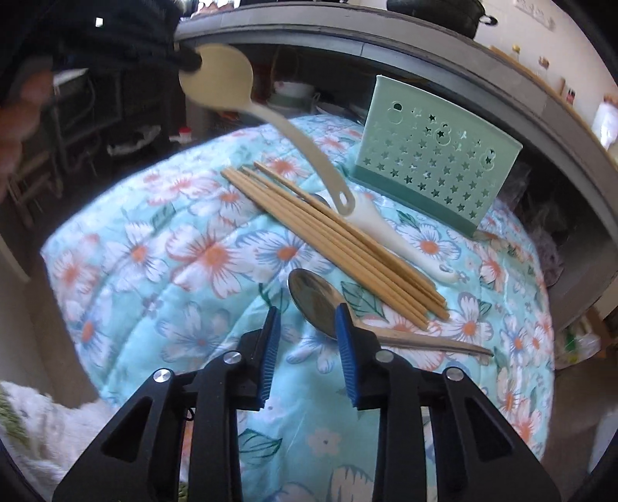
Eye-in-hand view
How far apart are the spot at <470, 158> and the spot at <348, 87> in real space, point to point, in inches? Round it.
Approx. 34in.
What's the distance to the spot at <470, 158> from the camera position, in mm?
Approx. 203mm.
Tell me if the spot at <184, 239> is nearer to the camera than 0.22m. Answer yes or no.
Yes.
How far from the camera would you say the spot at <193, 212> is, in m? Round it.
Approx. 0.18m.
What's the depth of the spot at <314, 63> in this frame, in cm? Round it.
Approx. 83cm.
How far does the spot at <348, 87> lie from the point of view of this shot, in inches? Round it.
Approx. 32in.
